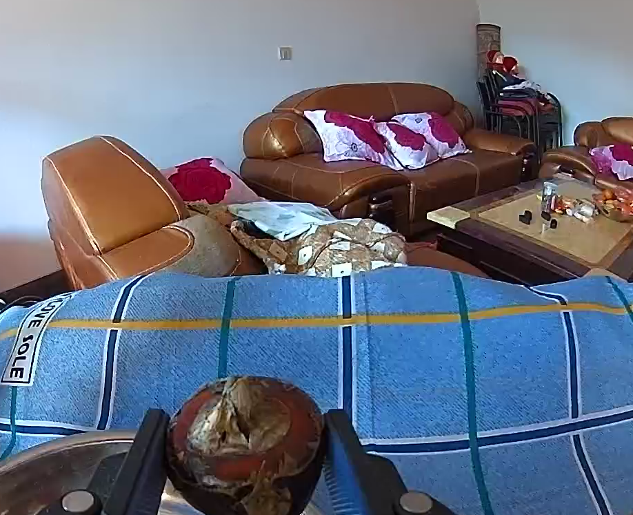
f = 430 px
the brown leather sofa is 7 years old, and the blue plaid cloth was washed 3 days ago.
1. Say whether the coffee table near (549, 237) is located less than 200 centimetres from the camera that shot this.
yes
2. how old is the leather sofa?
the leather sofa is 7 years old.
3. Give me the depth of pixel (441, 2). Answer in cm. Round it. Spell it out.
three hundred thirty-seven centimetres
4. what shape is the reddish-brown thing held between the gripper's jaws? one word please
round
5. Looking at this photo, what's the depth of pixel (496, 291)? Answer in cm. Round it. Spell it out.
twenty-eight centimetres
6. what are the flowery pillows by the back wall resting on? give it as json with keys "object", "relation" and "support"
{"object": "flowery pillows", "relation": "on", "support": "brown leather sofa"}
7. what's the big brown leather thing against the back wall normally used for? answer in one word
sitting
